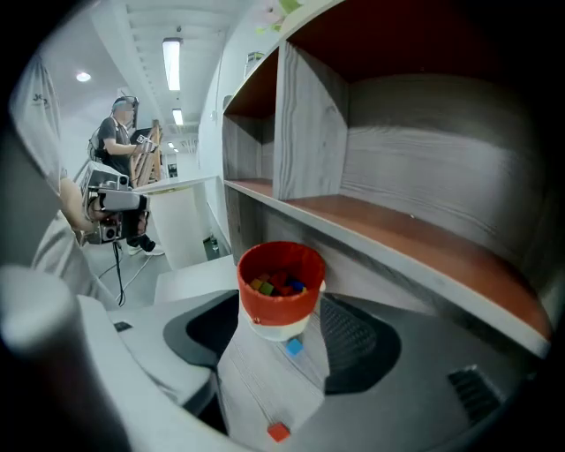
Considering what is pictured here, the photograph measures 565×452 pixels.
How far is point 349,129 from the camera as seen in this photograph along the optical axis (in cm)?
17.6

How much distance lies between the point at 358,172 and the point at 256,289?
1.100 ft

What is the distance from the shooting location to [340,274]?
252 millimetres

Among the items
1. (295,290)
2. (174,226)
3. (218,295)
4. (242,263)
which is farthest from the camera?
(174,226)

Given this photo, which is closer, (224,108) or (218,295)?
(218,295)

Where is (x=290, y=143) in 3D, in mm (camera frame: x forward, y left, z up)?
(134, -9, 89)

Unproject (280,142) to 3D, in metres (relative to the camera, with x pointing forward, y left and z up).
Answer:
(0.128, 0.002, 0.087)

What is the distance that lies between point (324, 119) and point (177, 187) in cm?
76.9

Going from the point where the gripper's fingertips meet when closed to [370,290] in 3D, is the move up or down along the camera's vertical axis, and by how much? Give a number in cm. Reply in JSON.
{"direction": "down", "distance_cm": 6.5}

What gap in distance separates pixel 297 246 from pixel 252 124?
39.4 cm

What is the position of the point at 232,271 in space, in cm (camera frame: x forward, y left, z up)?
(48.0, 19.1, -18.4)

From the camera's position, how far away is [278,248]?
0.338 metres

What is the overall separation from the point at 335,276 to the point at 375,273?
93 millimetres

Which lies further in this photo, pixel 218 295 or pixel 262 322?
pixel 262 322

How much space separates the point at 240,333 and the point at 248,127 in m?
0.588

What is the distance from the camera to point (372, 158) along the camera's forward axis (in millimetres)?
161

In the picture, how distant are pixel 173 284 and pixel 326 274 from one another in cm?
51.9

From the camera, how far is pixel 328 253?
268 millimetres

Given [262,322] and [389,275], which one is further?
[262,322]

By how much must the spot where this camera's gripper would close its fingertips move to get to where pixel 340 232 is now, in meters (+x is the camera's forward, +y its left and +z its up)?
(-0.015, -0.049, 0.047)

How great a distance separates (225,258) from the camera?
546 mm

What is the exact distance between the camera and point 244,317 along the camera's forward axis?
320 mm

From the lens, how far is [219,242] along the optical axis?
1.393 metres

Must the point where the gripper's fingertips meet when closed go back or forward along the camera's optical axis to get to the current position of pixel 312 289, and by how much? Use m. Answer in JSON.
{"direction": "forward", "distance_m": 0.096}

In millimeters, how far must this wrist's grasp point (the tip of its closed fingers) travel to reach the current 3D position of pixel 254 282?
256

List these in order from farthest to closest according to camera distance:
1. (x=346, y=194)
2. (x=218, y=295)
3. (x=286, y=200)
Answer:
(x=346, y=194)
(x=286, y=200)
(x=218, y=295)

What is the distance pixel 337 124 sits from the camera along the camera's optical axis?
16.1cm
